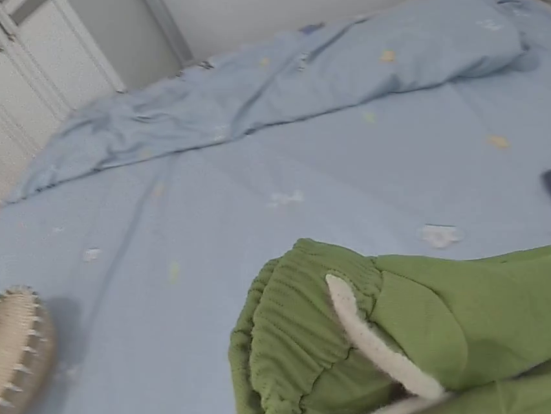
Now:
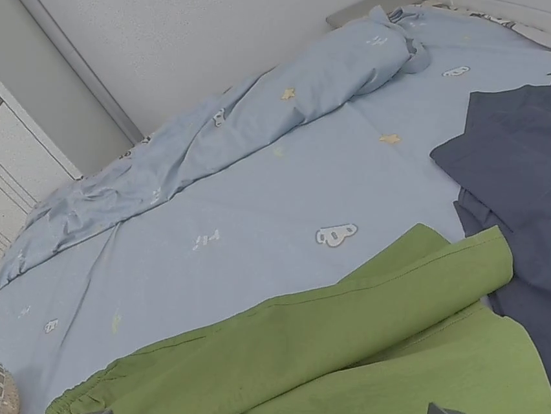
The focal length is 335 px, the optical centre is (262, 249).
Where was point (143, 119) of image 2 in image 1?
[196, 35]
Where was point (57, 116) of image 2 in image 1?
[107, 21]
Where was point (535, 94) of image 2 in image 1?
out of view
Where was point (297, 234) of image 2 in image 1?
[396, 221]
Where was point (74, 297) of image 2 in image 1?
[119, 228]
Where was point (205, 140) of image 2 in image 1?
[287, 84]
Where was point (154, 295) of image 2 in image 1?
[222, 248]
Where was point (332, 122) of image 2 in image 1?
[432, 100]
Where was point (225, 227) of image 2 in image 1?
[309, 190]
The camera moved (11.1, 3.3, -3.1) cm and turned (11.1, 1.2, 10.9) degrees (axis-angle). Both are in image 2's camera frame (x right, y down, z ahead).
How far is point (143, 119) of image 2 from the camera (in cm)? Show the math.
Same point in image 1: (196, 35)
Lens distortion: too large to triangulate
Depth: about 169.8 cm
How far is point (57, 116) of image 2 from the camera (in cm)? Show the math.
Same point in image 1: (107, 21)
Lens distortion: too large to triangulate
Depth: about 129.3 cm
